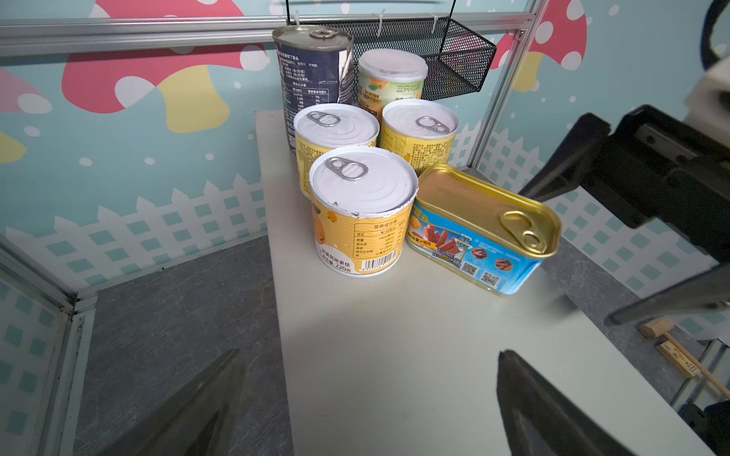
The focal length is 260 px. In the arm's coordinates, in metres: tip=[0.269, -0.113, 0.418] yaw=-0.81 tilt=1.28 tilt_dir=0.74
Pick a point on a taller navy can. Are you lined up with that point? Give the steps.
Taller navy can: at (313, 48)
Going straight down, the gripper lands at: (360, 412)
Gap right in the image ≈ -0.049 m
Gap up in the image ≈ 0.219 m
Image right, in the arm's axes = (cos(yaw), sin(yaw)) = (cos(-0.81), sin(-0.81)) = (0.689, -0.724)
Image up, in the arm's axes = (-sin(yaw), cos(yaw)) = (0.724, 0.689)
Move = gap right × image right + gap up × image up = -0.049 × (0.689, -0.724) + 0.219 × (0.724, 0.689) = (0.125, 0.186) m
New position = tip + move = (0.269, -0.113) + (0.125, 0.186) = (0.394, 0.073) m
Length of the move = √(0.125² + 0.186²) = 0.224 m
Lined up (within 0.02 m)? 0.224 ≥ 0.02, so no
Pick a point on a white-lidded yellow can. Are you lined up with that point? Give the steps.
White-lidded yellow can: at (419, 124)
Going straight down, the gripper lands at: (360, 412)
Gap right in the image ≈ 0.049 m
Gap up in the image ≈ 0.199 m
Image right, in the arm's axes = (cos(yaw), sin(yaw)) = (cos(-0.81), sin(-0.81)) = (0.689, -0.724)
Image up, in the arm's axes = (-sin(yaw), cos(yaw)) = (0.724, 0.689)
Move = gap right × image right + gap up × image up = 0.049 × (0.689, -0.724) + 0.199 × (0.724, 0.689) = (0.178, 0.102) m
New position = tip + move = (0.269, -0.113) + (0.178, 0.102) = (0.447, -0.011) m
Length of the move = √(0.178² + 0.102²) = 0.205 m
Lined up (within 0.02 m)? 0.205 ≥ 0.02, so no
